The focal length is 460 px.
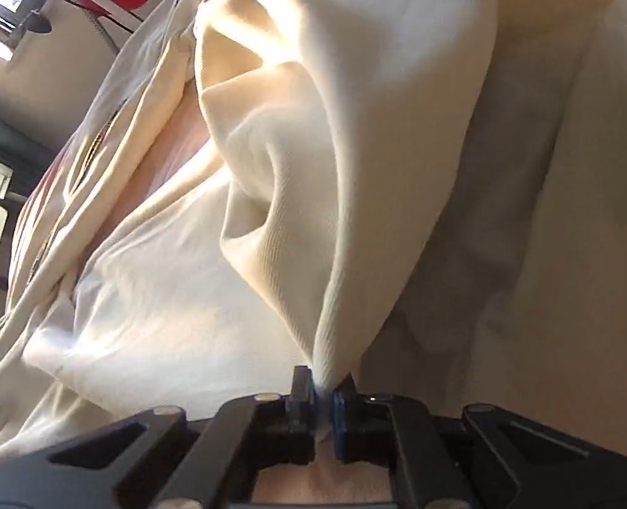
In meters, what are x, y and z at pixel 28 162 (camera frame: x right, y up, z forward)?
(-1.217, 0.402, 1.680)

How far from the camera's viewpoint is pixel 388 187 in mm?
129

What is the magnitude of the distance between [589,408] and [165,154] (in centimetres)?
40.9

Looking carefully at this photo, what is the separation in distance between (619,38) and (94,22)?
1.24m

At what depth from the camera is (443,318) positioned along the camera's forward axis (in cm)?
18.2

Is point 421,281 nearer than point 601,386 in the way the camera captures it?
No

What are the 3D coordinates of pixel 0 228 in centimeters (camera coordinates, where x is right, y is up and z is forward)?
(-108.1, 9.9, 132.8)

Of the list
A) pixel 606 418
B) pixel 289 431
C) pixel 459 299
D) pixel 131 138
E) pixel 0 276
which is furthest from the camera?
pixel 0 276

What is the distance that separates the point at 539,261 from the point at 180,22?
1.465 feet

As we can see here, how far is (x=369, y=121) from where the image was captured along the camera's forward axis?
12.6cm

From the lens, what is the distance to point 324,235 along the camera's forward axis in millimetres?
141

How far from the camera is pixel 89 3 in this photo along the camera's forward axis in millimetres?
1001

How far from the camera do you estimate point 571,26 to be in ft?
0.65

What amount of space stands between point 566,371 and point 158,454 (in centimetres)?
13.9

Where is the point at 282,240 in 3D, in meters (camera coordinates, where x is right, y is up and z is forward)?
(-0.009, 0.004, 0.141)

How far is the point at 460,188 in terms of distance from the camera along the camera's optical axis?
200 mm

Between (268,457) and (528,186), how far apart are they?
154 millimetres

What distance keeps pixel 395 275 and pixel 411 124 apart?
4.5 cm

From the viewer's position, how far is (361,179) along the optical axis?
0.12 m

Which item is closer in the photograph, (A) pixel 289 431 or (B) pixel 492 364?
(A) pixel 289 431

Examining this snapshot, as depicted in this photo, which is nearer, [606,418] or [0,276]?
[606,418]

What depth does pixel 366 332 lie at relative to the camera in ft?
0.42

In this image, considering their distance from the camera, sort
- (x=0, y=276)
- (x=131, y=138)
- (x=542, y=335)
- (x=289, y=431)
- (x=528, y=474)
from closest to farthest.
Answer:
(x=528, y=474) → (x=289, y=431) → (x=542, y=335) → (x=131, y=138) → (x=0, y=276)
